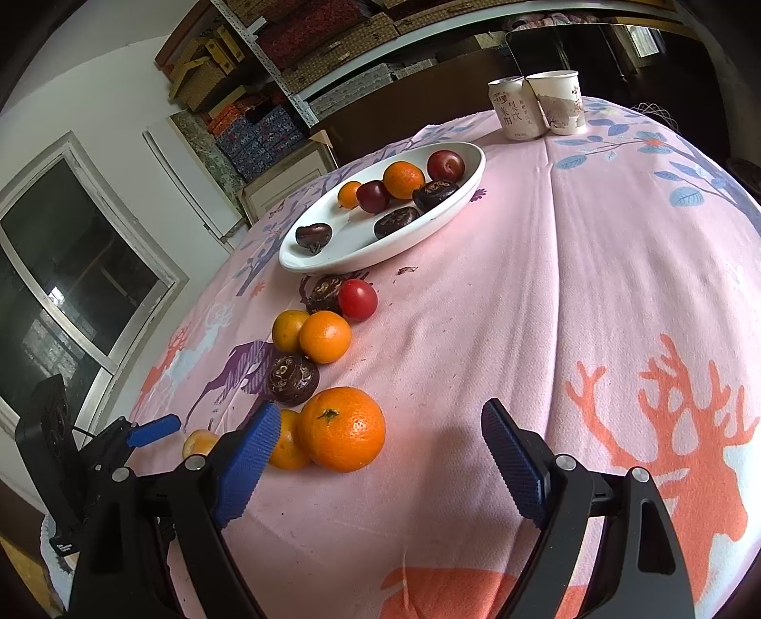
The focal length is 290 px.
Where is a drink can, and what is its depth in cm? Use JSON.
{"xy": [512, 111], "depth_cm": 27.8}
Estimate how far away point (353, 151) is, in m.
1.127
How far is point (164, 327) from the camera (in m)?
1.084
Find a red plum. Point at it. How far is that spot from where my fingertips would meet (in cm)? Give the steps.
Where the fingertips would meet: at (384, 405), depth ≈ 12.9 cm
Red plum: at (357, 299), depth ≈ 20.7 cm
Forward = object depth - fingertip depth = 20.7 - 12.9 = 7.8 cm
Right of the fingertips ≈ -1.9 cm
Down from the fingertips ≈ -5.4 cm
Straight-line distance = sqrt(forward^2 + right^2 + down^2) = sqrt(7.8^2 + (-1.9)^2 + (-5.4)^2) = 9.7 cm
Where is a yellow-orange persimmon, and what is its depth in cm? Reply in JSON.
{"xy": [200, 443], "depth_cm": 17.7}
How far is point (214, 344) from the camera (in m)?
0.349
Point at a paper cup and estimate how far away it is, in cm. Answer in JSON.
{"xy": [559, 102], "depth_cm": 22.8}
